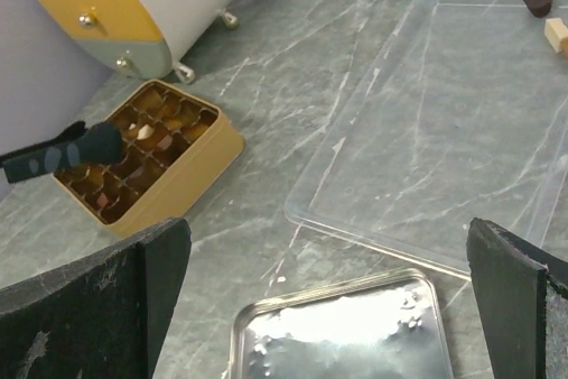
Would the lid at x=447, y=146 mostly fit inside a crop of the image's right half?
yes
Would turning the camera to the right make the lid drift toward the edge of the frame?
no
